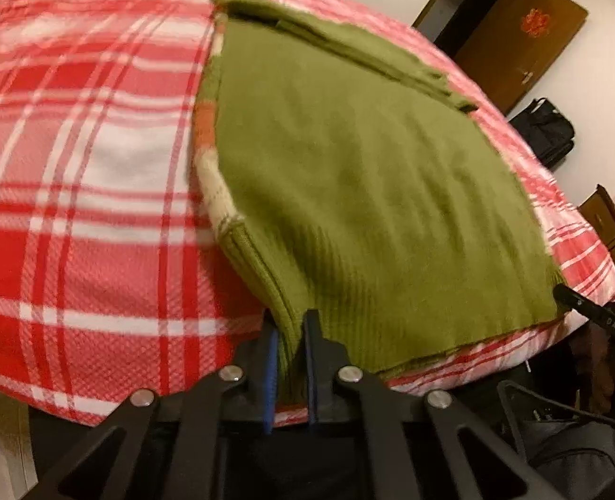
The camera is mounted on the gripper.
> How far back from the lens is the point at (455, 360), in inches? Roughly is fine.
7in
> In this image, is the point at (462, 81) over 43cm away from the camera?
Yes
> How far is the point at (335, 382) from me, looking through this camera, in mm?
73mm
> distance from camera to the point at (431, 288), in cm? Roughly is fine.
16cm
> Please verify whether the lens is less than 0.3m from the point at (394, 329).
Yes
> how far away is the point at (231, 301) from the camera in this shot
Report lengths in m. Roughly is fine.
0.12m
